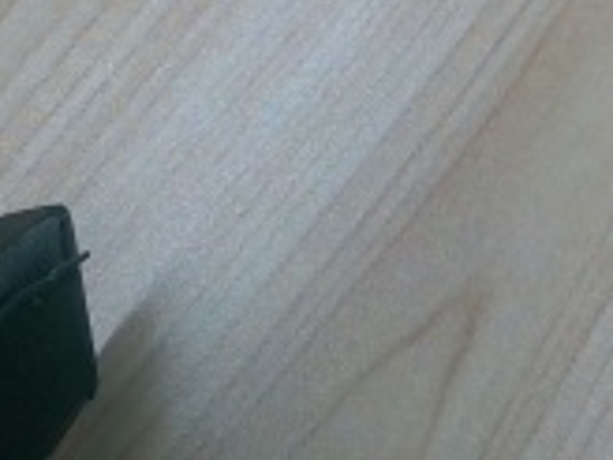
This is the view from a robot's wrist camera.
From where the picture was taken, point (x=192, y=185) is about 10.9 centimeters away.
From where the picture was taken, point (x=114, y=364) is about 10.0 centimeters away.
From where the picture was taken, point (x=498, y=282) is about 9.8 centimeters away.
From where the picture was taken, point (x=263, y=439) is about 9.4 centimeters away.
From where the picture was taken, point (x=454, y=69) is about 11.1 centimeters away.
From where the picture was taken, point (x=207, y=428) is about 9.5 centimeters away.
